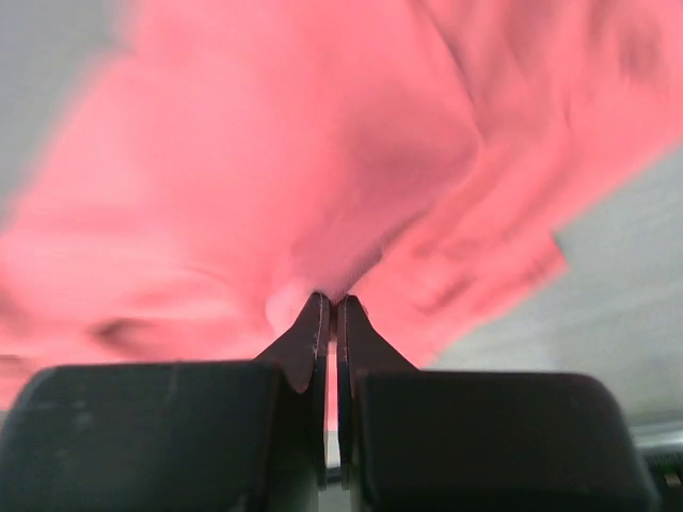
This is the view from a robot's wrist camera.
Pixel (157, 223) is at a depth of 29 cm.
Of pixel (539, 165) and pixel (212, 217), the more remote from the camera is pixel (212, 217).
The segment joining pixel (429, 190) and pixel (212, 217) has a length of 15 cm.
